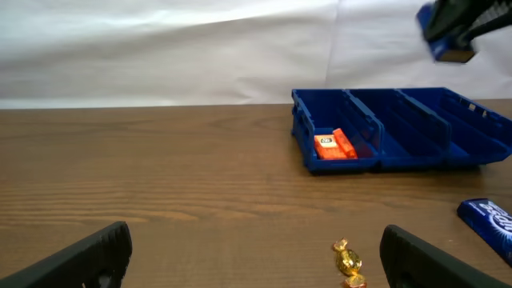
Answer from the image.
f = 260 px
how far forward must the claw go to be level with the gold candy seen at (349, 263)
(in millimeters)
Approx. 112 mm
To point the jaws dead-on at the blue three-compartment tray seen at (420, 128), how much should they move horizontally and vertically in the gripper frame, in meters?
Right: 0.249 m, then down: 0.085 m
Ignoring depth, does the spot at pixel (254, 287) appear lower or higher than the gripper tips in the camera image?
Lower
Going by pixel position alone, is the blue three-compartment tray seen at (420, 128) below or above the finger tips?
Above
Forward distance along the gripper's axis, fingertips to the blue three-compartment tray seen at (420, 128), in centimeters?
Approx. 32.3 cm
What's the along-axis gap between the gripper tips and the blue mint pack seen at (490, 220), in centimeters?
Approx. 16.4 cm
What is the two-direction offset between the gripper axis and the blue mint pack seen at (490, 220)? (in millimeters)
Right: 256 mm, then down: 128 mm
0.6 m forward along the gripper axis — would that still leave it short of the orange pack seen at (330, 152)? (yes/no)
No
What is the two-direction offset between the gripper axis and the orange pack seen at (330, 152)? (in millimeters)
Right: 101 mm, then down: 110 mm
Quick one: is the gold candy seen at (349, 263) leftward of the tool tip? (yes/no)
No
